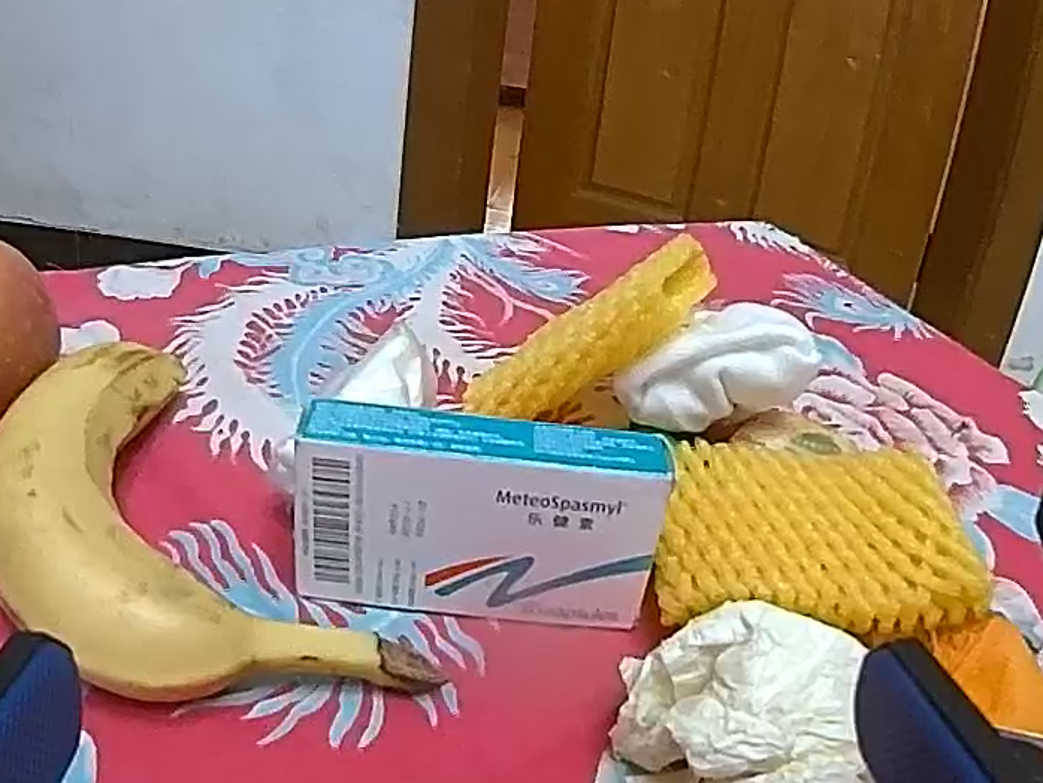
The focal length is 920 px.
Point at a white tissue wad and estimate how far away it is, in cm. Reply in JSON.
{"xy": [738, 362], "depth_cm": 26.3}
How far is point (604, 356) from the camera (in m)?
0.264
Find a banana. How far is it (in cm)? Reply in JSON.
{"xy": [57, 550], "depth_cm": 18.7}
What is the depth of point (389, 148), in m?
1.345
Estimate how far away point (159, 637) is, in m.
0.180
